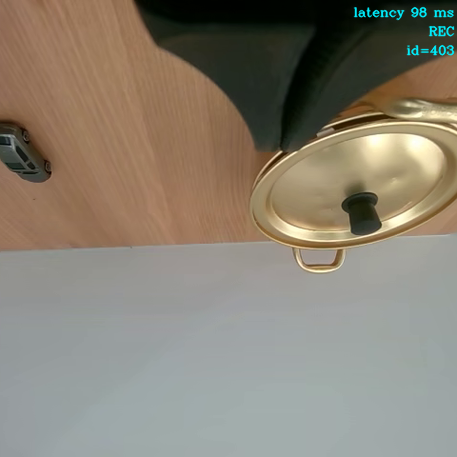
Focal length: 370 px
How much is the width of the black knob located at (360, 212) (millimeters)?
20
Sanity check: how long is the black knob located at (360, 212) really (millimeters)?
31
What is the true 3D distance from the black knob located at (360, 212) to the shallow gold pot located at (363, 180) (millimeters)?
24
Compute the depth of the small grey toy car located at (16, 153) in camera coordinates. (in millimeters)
298
